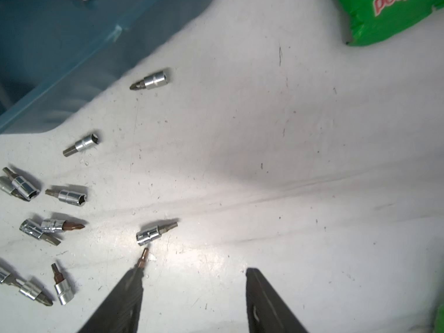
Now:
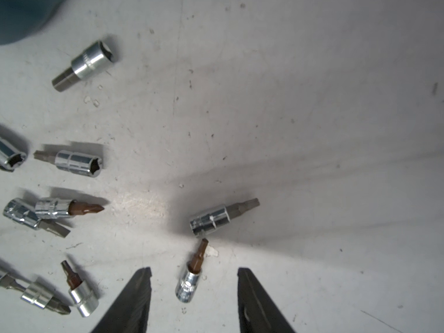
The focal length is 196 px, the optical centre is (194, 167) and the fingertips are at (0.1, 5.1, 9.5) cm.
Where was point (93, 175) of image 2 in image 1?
[80, 205]
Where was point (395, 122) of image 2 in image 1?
[246, 182]
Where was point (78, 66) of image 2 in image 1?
[78, 145]
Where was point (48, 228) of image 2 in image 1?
[47, 239]
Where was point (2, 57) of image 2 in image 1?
[35, 135]
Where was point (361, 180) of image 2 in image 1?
[234, 212]
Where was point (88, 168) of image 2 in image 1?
[78, 200]
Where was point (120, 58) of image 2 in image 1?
[102, 141]
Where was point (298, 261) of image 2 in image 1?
[204, 264]
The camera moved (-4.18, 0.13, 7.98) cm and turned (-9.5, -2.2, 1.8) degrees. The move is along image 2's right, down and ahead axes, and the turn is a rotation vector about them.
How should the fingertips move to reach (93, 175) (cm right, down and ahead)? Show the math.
Match in image 1: (80, 205)
Lens distortion: small
Without the rotation = (80, 205) rotated by (9.5, 2.2, -1.8) degrees = (93, 175)
Parallax in x = 93 - 93 = 0 px, too small to triangulate
Depth by eye ≈ 10.7 cm
Right of the camera = (x - centre x) · depth / focal length = (93 - 194) · 10.7 / 196 = -5.5 cm
Down from the camera = (y - centre y) · depth / focal length = (175 - 167) · 10.7 / 196 = 0.4 cm
Offset = (right, down, depth) - fingertips = (-5.5, 0.4, 10.7) - (0.1, 5.1, 9.5) = (-5.6, -4.7, 1.2) cm
Would closing now pinch that exact spot? no
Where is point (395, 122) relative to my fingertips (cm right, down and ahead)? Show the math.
Match in image 1: (246, 182)
Lens distortion: small
Without the rotation = (246, 182) rotated by (9.5, 2.2, -1.8) degrees = (254, 148)
Parallax in x = 254 - 395 = -141 px
Pixels from centre = 254 - 194 = 60 px
Depth = (focal length · move right - pixels from centre · move ahead) / parallax = (196 · (-4.18) - 60 · 7.98) / (-141) = (-819.28 - 478.8) / (-141) = -1298.08 / (-141) = 9.2 cm
Right of the camera = (x - centre x) · depth / focal length = (395 - 194) · 9.2 / 196 = 9.4 cm
Down from the camera = (y - centre y) · depth / focal length = (122 - 167) · 9.2 / 196 = -2.1 cm
Offset = (right, down, depth) - fingertips = (9.4, -2.1, 9.2) - (0.1, 5.1, 9.5) = (9.3, -7.2, -0.3) cm
Would closing now pinch that exact spot? no
